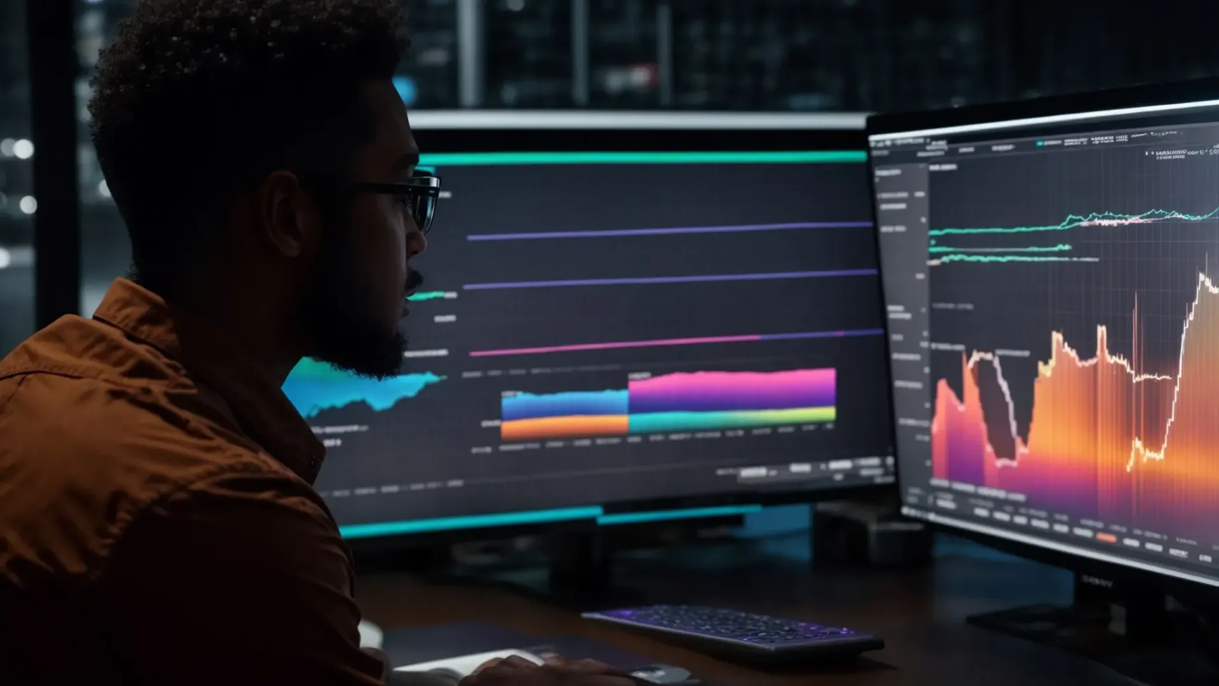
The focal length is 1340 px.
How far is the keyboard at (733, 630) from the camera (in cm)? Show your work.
Endpoints: (586, 613), (856, 655)
Real size ≈ 27.2 cm
Size in the image = √((856 - 586)² + (655 - 613)²) = 273 px
Depth = focal length × real size / size in the image = 1340 × 27.2 / 273 = 133.5 cm
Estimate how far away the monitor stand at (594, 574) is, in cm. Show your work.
Endpoints: (550, 593), (640, 593)
Real size ≈ 10.9 cm
Size in the image = 640 - 550 = 90 px
Depth = focal length × real size / size in the image = 1340 × 10.9 / 90 = 162.3 cm
